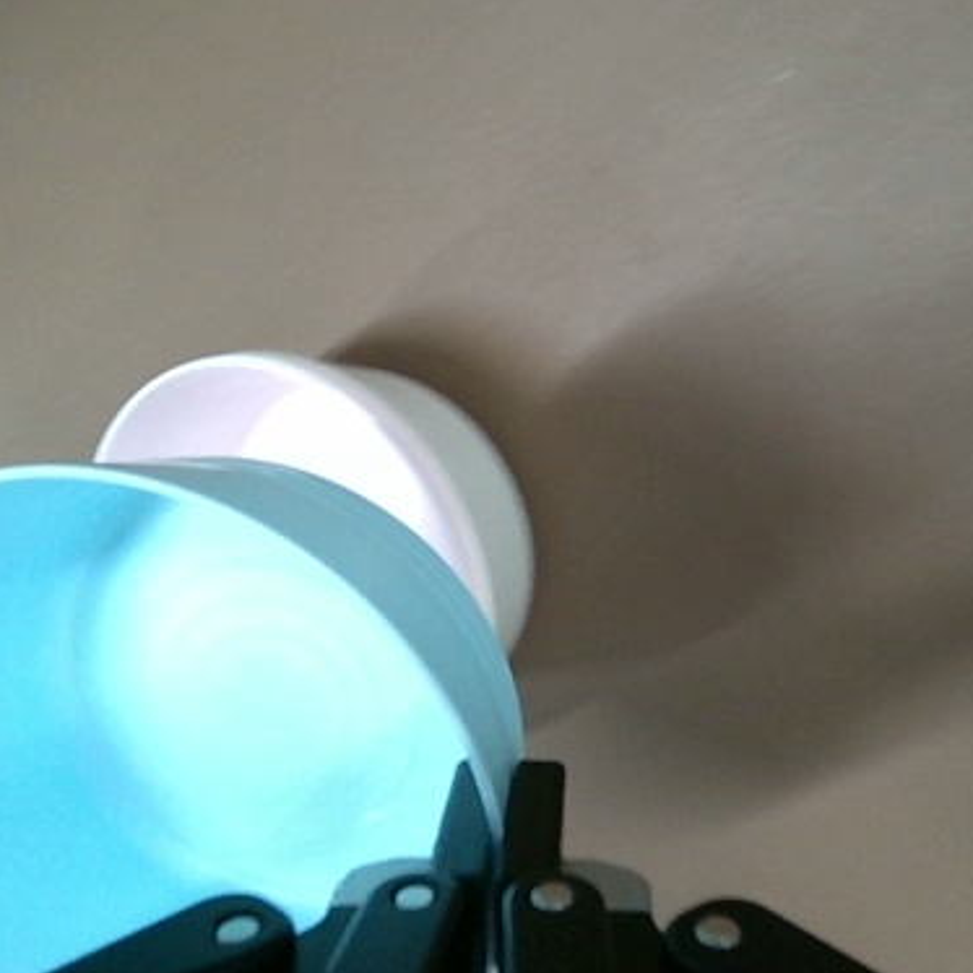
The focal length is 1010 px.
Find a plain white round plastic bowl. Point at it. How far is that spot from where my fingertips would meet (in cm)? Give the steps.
Where the fingertips would meet: pixel (515, 823), depth ≈ 16.4 cm
Plain white round plastic bowl: pixel (362, 427), depth ≈ 25.0 cm
Forward = object depth - fingertip depth = 25.0 - 16.4 = 8.6 cm
Right of the fingertips ≈ -4.4 cm
Down from the fingertips ≈ -6.7 cm
Distance = √(forward² + right² + down²) = √(8.6² + (-4.4)² + (-6.7)²) = 11.8 cm
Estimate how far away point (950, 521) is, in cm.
22.7
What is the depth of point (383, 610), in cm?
13.7
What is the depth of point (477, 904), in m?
0.125
